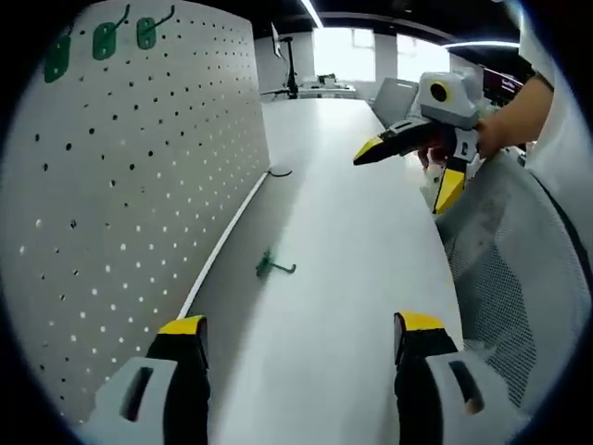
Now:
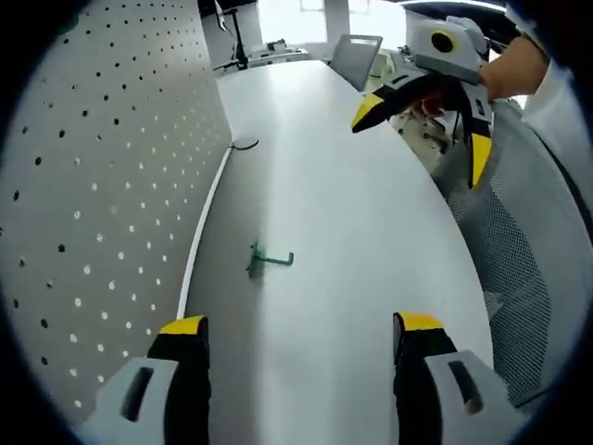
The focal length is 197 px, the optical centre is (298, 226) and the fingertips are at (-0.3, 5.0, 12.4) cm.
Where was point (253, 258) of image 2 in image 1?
[263, 261]
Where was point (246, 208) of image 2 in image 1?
[267, 225]
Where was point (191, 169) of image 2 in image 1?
[223, 186]
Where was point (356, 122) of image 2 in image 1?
[357, 157]
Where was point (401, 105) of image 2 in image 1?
[403, 148]
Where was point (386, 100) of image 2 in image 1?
[386, 142]
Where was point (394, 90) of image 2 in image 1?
[395, 134]
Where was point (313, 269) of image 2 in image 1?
[313, 278]
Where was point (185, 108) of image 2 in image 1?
[229, 124]
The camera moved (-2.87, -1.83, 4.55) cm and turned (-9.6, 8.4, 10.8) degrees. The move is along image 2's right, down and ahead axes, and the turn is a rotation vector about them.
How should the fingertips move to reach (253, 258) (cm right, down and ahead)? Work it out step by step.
In image 1: (263, 261)
Lens distortion: small
With the camera's turn undone = (263, 261) rotated by (9.6, -8.4, -10.8) degrees = (238, 237)
Disparity in y = 237 - 258 = -21 px
Pixels from centre = 237 - 226 = 11 px
Depth = (focal length * move down - pixels from centre * move ahead) / disparity = (197 * (-1.83) - 11 * 4.55) / (-21) = (-360.51 - 50.05) / (-21) = -410.56 / (-21) = 19.6 cm
Right of the camera ≈ -4.6 cm
Down from the camera ≈ 3.3 cm
From the fingertips = (right, down, depth) - fingertips = (-4.6, 3.3, 19.6) - (-0.3, 5.0, 12.4) = (-4.3, -1.7, 7.2) cm
Between the fingers? no
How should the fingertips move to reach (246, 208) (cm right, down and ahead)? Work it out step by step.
In image 1: (267, 225)
Lens distortion: too large to triangulate
Estimated depth ≈ 25.8 cm
Right of the camera ≈ -7.1 cm
Down from the camera ≈ -2.5 cm
From the fingertips = (right, down, depth) - fingertips = (-7.1, -2.5, 25.8) - (-0.3, 5.0, 12.4) = (-6.8, -7.5, 13.4) cm
Between the fingers? no
